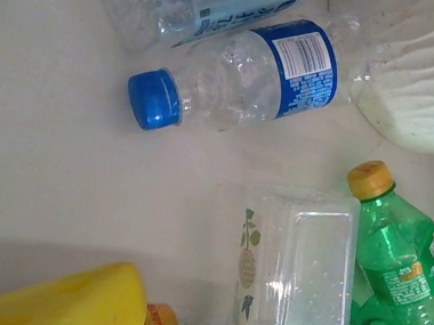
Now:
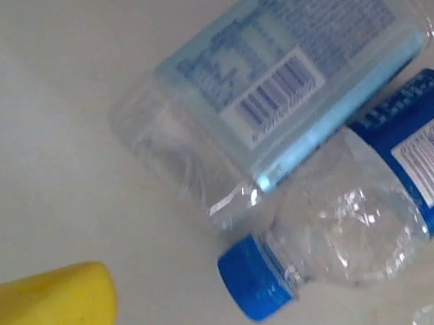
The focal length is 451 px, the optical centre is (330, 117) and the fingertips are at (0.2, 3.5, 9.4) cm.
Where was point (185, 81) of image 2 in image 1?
out of view
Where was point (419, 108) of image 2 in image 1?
[293, 29]
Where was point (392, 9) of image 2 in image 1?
out of view
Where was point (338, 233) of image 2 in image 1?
[226, 74]
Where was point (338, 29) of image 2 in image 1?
out of view
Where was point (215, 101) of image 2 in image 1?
out of view
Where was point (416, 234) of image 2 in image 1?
[273, 94]
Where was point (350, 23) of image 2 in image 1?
out of view
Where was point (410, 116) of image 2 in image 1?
[286, 30]
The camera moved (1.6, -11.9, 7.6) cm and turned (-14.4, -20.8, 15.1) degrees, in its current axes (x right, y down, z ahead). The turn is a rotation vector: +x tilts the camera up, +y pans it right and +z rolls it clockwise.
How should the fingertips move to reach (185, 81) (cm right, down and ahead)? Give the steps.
In image 1: out of view, so can't triangulate
Depth by eye ≈ 13.4 cm
Right of the camera = (x - centre x) × depth / focal length = (185 - 330) × 13.4 / 451 = -4.3 cm
Down from the camera = (y - centre y) × depth / focal length = (81 - 117) × 13.4 / 451 = -1.1 cm
Offset = (right, down, depth) - fingertips = (-4.3, -1.1, 13.4) - (0.2, 3.5, 9.4) = (-4.5, -4.6, 4.0) cm
Is that point where the fingertips would close? no
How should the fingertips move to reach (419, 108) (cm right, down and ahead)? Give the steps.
In image 1: (293, 29)
Lens distortion: small
Without the rotation = (293, 29) rotated by (14.4, 20.8, -15.1) degrees = (422, -110)
Disparity in y = -110 - 108 = -218 px
Pixels from centre = -110 - 117 = -227 px
Depth = (focal length × move down - pixels from centre × move ahead) / disparity = (451 × (-11.9) - (-227) × 7.6) / (-218) = (-5366.9 - (-1725.2)) / (-218) = -3641.7 / (-218) = 16.7 cm
Right of the camera = (x - centre x) × depth / focal length = (419 - 330) × 16.7 / 451 = 3.3 cm
Down from the camera = (y - centre y) × depth / focal length = (108 - 117) × 16.7 / 451 = -0.3 cm
Offset = (right, down, depth) - fingertips = (3.3, -0.3, 16.7) - (0.2, 3.5, 9.4) = (3.1, -3.8, 7.3) cm
Is that point where the fingertips would close? no
